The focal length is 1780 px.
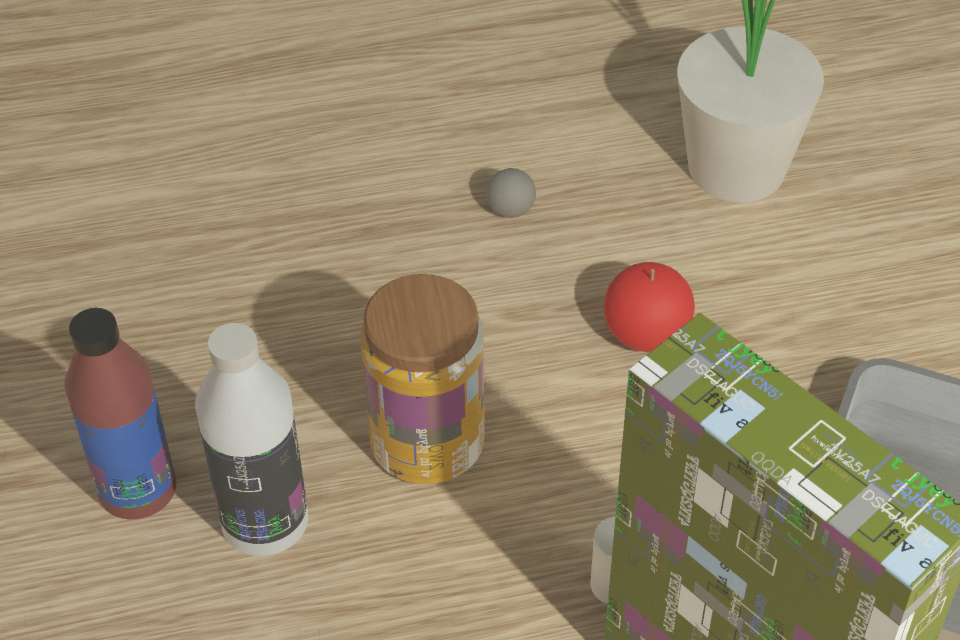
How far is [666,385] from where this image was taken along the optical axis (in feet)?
3.069

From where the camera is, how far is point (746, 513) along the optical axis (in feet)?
3.069

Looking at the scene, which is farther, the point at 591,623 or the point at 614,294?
the point at 614,294

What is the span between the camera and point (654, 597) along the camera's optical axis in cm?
107.3

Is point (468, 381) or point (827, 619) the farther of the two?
point (468, 381)

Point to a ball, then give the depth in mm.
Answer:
(511, 192), 1409 mm

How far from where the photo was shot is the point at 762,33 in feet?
4.449

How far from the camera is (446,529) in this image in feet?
4.097

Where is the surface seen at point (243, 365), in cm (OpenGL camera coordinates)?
(-14.6, -2.8, -110.1)

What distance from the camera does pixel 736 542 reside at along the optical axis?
3.151 feet

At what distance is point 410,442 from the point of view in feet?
4.033

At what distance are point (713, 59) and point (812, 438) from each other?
561 mm

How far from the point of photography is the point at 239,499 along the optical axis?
1.184 meters

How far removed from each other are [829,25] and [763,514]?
30.46 inches

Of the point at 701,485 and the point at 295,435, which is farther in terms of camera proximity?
the point at 295,435

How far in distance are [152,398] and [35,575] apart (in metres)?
0.157

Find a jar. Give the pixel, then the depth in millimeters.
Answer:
[424, 378], 1176 millimeters

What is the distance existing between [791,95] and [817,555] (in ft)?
1.844

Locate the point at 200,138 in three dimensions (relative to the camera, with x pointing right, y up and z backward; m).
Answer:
(-0.236, 0.153, -1.501)
